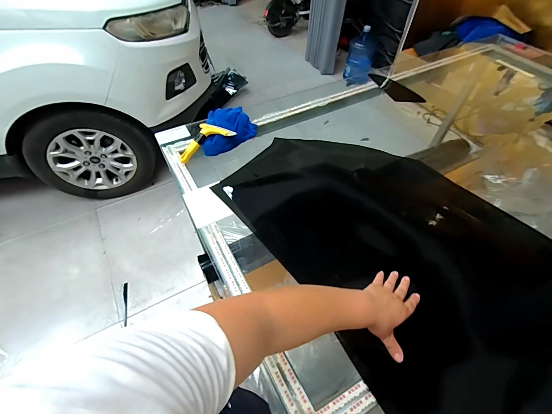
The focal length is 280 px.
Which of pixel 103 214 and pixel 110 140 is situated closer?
pixel 110 140

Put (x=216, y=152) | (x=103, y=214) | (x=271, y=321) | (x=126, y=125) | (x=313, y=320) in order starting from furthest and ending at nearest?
(x=103, y=214)
(x=126, y=125)
(x=216, y=152)
(x=313, y=320)
(x=271, y=321)

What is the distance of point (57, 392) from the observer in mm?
138

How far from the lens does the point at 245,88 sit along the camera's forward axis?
8.000 ft

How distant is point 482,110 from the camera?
7.179 feet

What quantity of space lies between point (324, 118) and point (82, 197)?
1.763 metres

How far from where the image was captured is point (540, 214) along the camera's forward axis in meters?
1.028

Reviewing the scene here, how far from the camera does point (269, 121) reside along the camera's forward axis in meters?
0.884

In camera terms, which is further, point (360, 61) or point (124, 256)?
point (360, 61)

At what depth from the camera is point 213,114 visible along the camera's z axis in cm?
85.2

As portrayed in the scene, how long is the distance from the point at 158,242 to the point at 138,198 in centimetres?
37.0

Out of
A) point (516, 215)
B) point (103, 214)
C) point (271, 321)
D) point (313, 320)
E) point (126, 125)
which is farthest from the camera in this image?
point (103, 214)

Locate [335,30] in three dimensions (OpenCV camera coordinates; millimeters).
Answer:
(523, -1561, 2478)

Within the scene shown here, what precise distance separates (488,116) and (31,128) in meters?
2.965

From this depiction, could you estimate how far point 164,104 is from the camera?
60.37 inches

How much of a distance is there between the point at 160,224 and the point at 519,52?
6.404 feet

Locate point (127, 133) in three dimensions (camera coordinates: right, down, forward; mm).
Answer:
(-809, -402, 1525)

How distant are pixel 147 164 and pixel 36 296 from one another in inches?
37.20

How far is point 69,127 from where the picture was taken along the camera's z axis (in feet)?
4.590

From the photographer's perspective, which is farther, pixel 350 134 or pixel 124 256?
pixel 350 134

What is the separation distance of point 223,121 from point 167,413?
2.394 ft

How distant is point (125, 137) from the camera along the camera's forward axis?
5.057 ft

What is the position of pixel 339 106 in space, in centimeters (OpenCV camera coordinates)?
(22.4, -35.6, 99.1)
